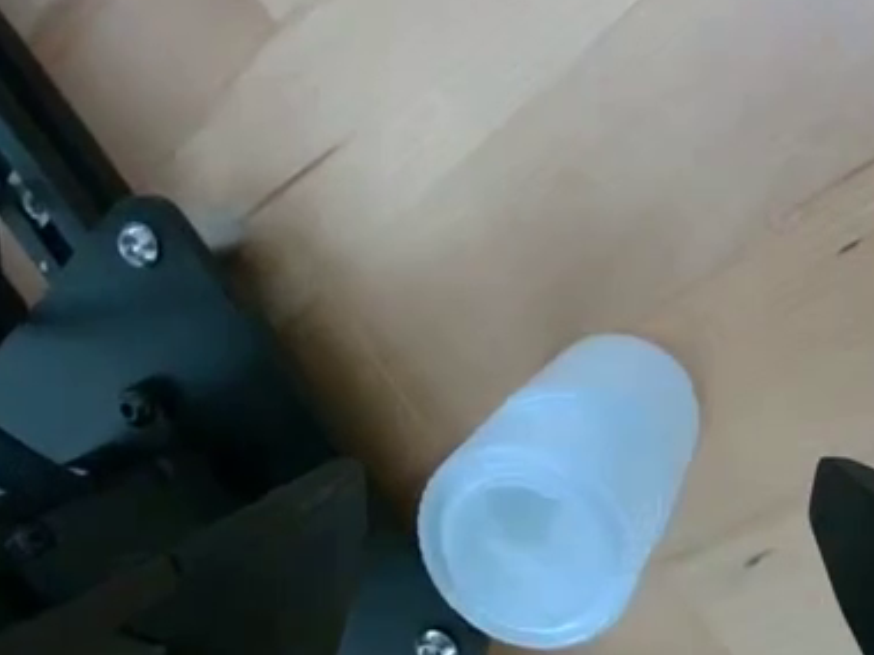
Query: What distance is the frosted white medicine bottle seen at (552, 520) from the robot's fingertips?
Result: 0.012 meters
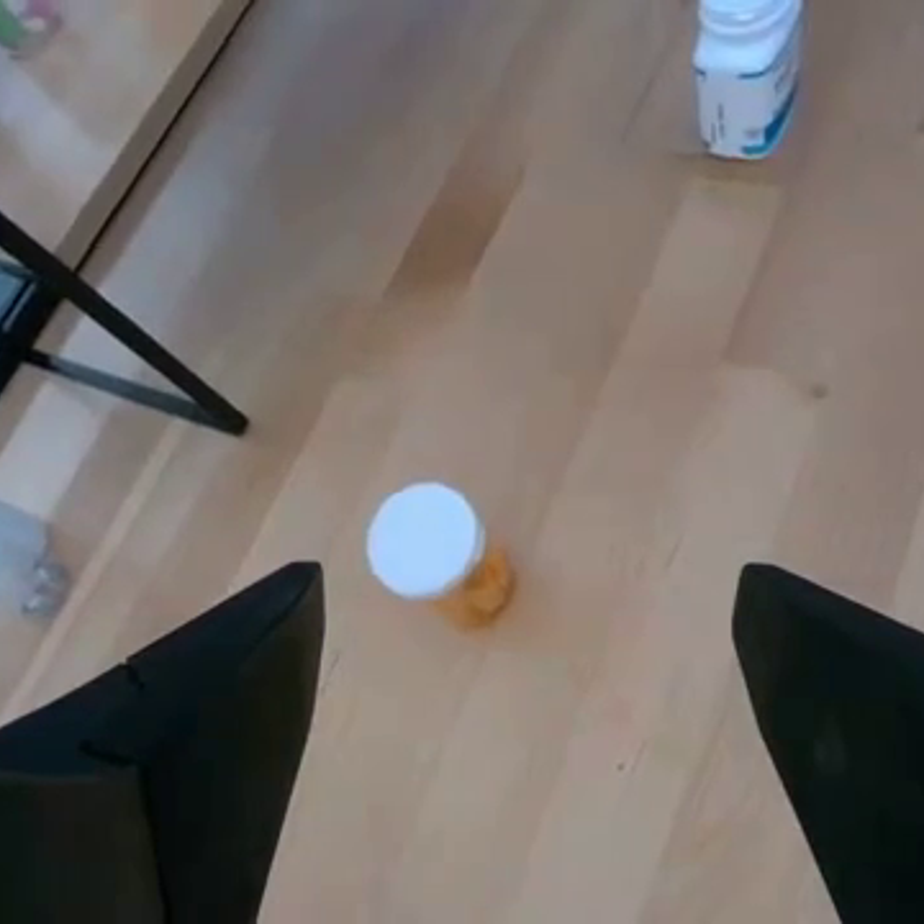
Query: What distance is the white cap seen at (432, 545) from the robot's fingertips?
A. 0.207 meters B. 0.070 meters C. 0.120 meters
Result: A. 0.207 meters
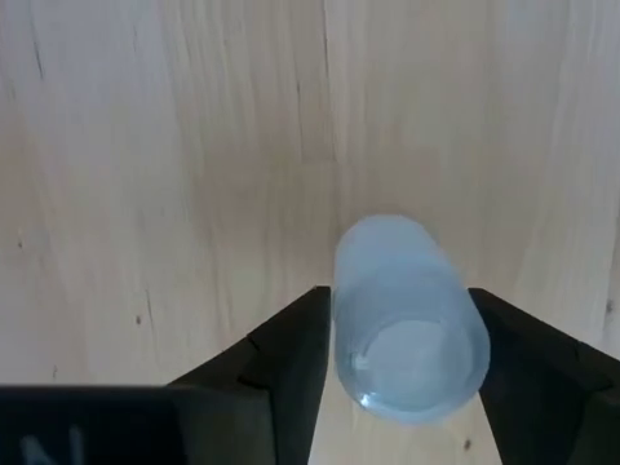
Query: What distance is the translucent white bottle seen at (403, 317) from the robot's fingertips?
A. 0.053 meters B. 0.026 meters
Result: B. 0.026 meters
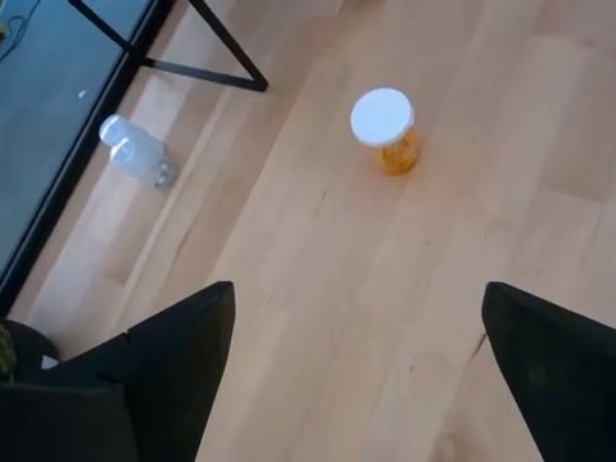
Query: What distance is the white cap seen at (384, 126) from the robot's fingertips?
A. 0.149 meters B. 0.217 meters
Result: B. 0.217 meters
